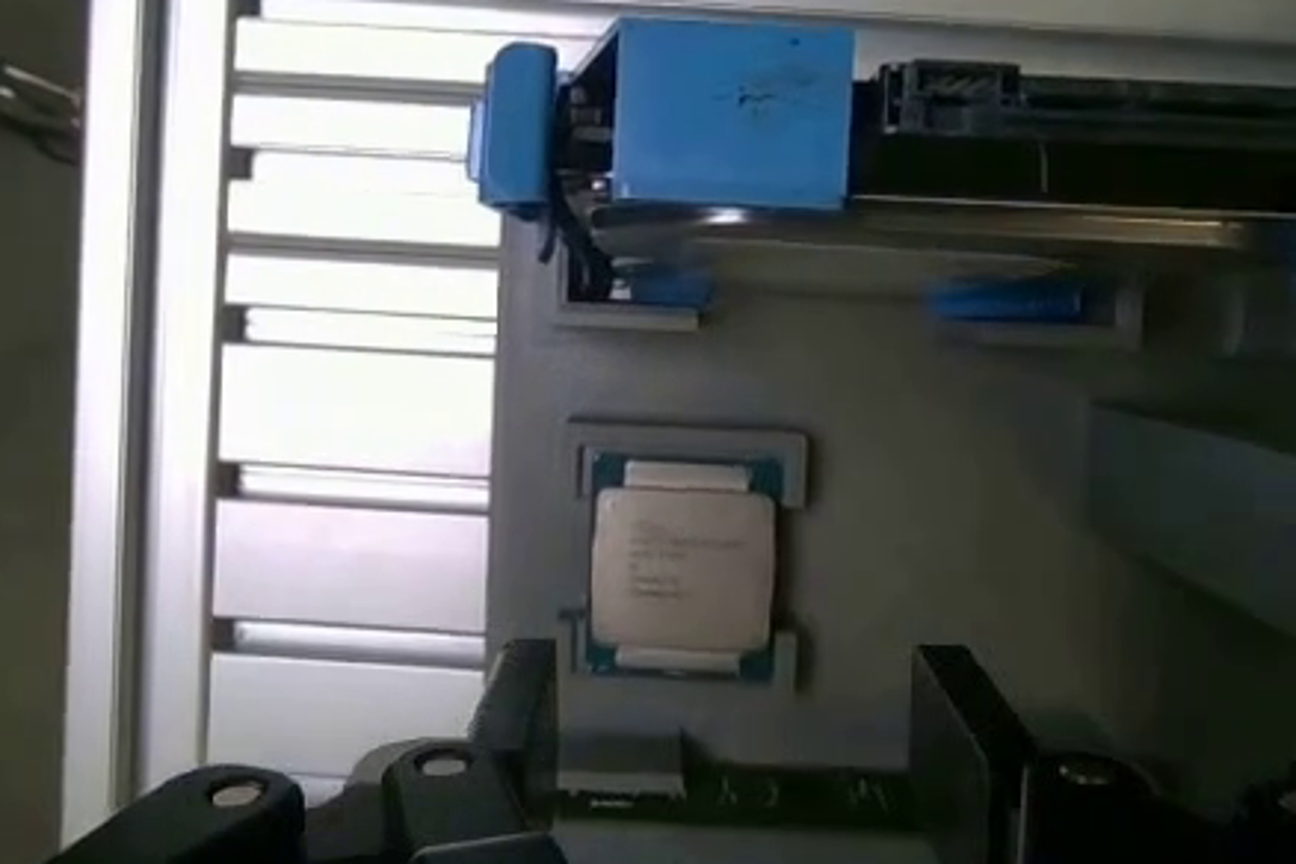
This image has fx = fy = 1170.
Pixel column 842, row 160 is 6.3 inches above the tabletop.
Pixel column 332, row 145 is 0.0 inches above the tabletop.
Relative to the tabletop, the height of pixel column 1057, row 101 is 6.1 inches.
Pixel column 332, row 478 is 0.0 inches above the tabletop.
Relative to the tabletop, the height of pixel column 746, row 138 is 6.3 inches.
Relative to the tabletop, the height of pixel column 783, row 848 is 1.1 inches.
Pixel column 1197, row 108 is 6.1 inches above the tabletop.
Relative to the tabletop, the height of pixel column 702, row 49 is 6.3 inches.
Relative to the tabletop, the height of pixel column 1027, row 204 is 6.1 inches.
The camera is 11.4 inches above the tabletop.
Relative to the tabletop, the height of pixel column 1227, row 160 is 6.1 inches.
